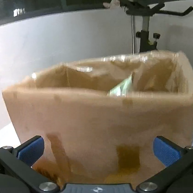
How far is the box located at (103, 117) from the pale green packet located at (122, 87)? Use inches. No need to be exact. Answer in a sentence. The distance from the box located at (103, 117) to the pale green packet located at (122, 87) is 6 inches.
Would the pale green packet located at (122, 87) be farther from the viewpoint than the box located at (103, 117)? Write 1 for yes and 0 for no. 1
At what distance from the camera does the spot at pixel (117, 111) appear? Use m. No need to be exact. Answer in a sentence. In camera coordinates, the spot at pixel (117, 111) has a depth of 0.18 meters.
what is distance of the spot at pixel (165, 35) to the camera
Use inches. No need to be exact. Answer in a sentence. Measured from the camera, the spot at pixel (165, 35) is 52 inches away.
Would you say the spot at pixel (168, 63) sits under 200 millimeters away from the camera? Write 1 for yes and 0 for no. 0
